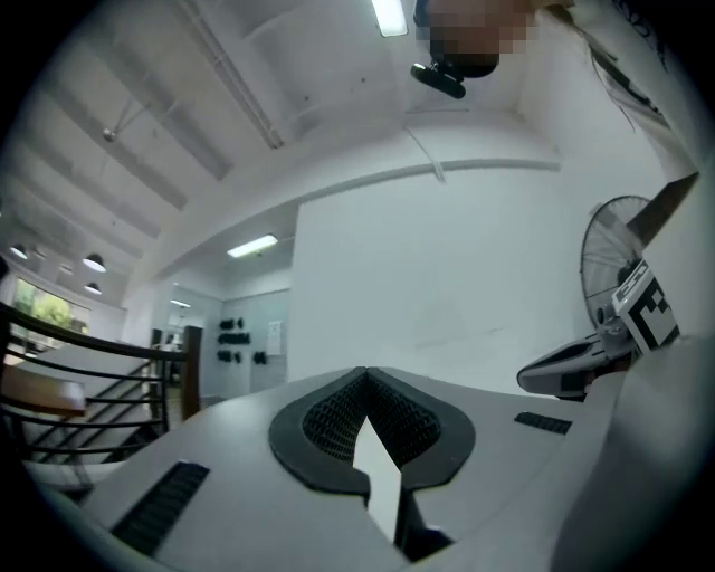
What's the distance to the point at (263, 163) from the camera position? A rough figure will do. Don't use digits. One thousand six hundred forty-six millimetres
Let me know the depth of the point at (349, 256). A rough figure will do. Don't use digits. Nine hundred thirty-one millimetres
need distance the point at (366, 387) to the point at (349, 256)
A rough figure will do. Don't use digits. Eight hundred sixty-three millimetres
